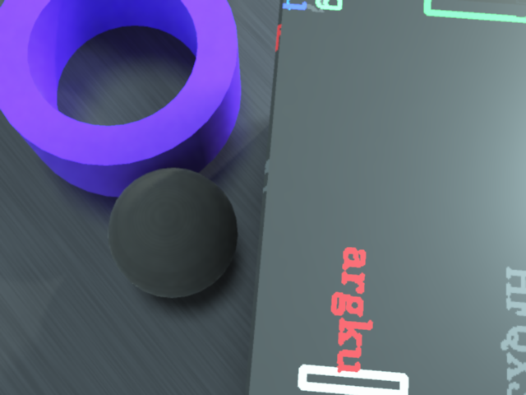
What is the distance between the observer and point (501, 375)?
0.470 ft

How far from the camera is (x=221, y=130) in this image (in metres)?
0.35

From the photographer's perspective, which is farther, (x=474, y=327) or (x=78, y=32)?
(x=78, y=32)

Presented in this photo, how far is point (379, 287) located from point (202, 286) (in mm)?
178

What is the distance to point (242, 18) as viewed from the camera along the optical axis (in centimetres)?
39.0

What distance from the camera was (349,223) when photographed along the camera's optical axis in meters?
0.15

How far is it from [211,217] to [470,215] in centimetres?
16.8

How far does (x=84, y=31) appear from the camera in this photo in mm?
379

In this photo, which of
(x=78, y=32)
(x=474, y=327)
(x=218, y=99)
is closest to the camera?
(x=474, y=327)

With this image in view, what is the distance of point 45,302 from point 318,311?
23.2 centimetres

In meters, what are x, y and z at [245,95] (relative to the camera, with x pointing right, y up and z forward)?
(-0.009, 0.052, 0.378)

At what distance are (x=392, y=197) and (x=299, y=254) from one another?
0.90 inches

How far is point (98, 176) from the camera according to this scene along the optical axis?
333mm

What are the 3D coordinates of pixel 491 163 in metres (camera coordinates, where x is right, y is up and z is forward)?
(0.048, 0.007, 0.155)

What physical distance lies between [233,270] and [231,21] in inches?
4.52

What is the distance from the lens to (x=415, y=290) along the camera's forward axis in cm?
14.8

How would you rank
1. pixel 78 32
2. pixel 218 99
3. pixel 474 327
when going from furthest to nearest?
pixel 78 32 → pixel 218 99 → pixel 474 327

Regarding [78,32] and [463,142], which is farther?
[78,32]

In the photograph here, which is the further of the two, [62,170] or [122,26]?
[122,26]

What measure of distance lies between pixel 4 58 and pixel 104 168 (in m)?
0.07

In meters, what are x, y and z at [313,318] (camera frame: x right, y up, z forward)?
(0.010, -0.024, 0.146)

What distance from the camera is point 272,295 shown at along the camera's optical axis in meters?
0.15

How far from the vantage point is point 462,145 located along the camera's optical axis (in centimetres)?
15.7
